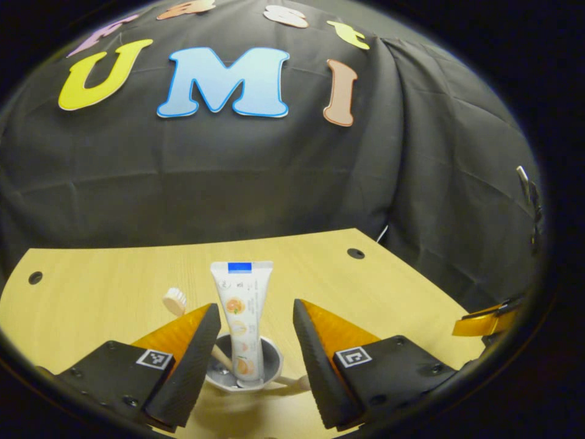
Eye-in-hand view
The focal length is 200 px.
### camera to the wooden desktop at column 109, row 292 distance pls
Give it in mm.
218 millimetres.

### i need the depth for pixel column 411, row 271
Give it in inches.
19.6 inches.

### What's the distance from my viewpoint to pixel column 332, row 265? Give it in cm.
48.0 centimetres.

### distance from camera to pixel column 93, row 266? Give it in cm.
24.9 centimetres.

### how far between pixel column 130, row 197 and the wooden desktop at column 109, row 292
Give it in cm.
34.8 centimetres.

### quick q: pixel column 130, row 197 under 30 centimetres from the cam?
No.

